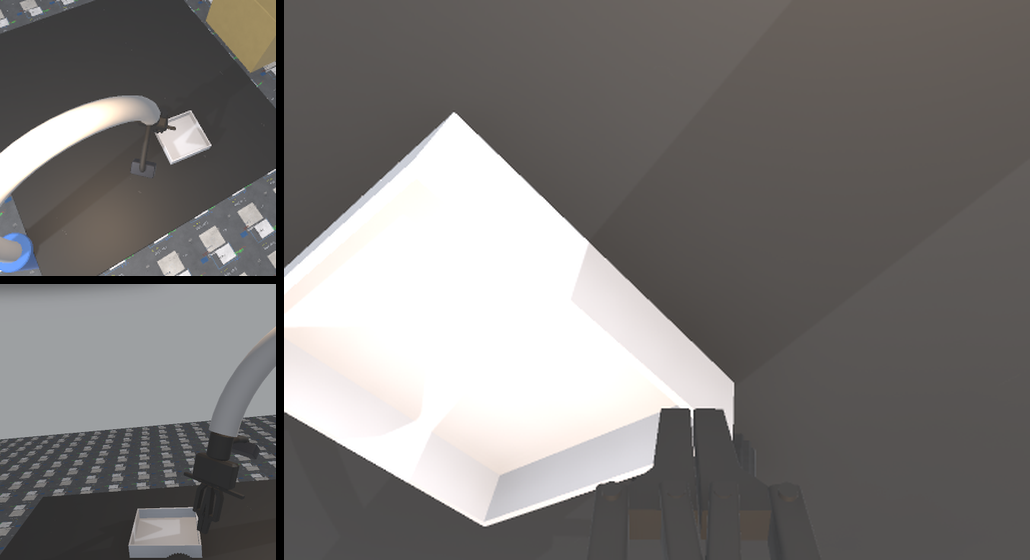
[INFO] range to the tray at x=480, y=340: 206 mm
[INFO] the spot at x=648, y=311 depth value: 184 mm
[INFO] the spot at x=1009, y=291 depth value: 168 mm
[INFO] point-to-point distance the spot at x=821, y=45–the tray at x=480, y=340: 143 mm
